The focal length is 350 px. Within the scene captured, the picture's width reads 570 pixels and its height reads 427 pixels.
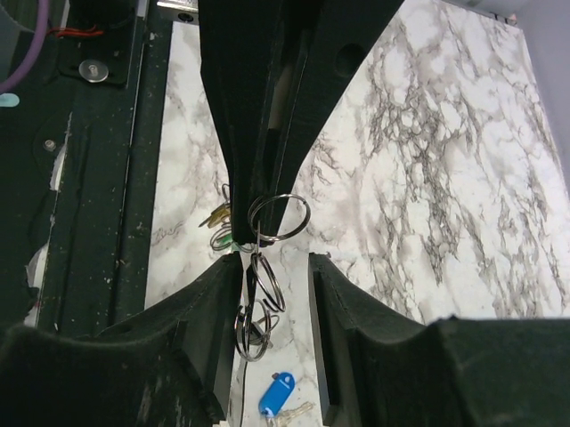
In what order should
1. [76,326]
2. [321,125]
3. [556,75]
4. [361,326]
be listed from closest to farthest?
[361,326] < [321,125] < [76,326] < [556,75]

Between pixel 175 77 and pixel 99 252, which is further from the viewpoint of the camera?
pixel 175 77

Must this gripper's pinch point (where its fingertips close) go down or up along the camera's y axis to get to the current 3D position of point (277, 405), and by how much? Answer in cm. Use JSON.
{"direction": "down", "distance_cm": 18.0}

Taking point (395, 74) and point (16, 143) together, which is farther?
point (395, 74)

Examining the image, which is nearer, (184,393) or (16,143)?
(184,393)

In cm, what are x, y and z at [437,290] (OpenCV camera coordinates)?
(20.7, 10.3, 48.0)

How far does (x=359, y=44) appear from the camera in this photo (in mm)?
91

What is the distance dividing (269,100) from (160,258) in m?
0.309

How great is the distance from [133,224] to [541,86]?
0.817 meters

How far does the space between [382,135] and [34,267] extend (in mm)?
463

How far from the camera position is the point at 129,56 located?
0.416 m

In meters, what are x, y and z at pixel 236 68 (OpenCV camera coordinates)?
(-0.014, -0.040, 0.094)

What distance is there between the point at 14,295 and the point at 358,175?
411 millimetres

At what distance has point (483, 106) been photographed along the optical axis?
2.052ft

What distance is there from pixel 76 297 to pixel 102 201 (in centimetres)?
10.1

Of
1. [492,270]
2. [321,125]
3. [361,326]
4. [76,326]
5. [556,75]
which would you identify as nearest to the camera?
[361,326]

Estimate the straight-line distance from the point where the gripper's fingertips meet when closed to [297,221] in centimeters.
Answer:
28.8

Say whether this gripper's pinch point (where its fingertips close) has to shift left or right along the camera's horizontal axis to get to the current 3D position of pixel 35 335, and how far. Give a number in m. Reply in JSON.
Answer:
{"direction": "left", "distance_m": 0.020}

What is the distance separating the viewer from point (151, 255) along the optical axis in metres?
0.369

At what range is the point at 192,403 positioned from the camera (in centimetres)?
7.7

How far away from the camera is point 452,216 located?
0.527 meters

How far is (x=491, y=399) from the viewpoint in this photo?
0.028 meters

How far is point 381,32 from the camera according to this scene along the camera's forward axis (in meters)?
0.089

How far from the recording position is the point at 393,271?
464 mm

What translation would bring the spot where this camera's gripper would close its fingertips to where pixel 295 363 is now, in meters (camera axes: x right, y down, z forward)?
(0.014, 0.145, 0.239)

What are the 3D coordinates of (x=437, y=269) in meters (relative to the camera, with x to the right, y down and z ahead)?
(0.211, 0.075, 0.490)

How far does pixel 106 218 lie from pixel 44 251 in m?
0.063
